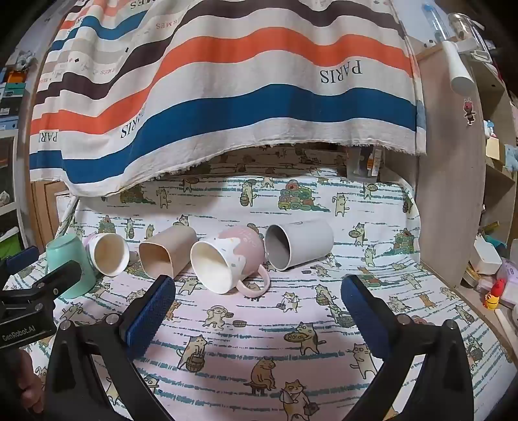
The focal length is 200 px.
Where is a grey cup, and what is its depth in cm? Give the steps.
Position in the image: (299, 242)
Edges: (297, 222), (301, 264)
Span in the image = sqrt((301 - 297)^2 + (264 - 222)^2) = 42 px
Physical span ≈ 7.1 cm
Distance = focal length * physical span / span in the image = 200 * 7.1 / 42 = 33.8 cm
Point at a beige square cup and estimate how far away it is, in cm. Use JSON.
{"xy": [167, 250], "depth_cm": 27.2}
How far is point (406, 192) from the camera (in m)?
0.362
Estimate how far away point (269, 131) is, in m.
0.312
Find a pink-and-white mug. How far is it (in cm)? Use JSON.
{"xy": [226, 258], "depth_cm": 24.3}
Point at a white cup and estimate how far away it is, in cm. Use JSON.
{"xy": [108, 255], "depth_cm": 28.2}
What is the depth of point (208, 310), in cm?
23.6
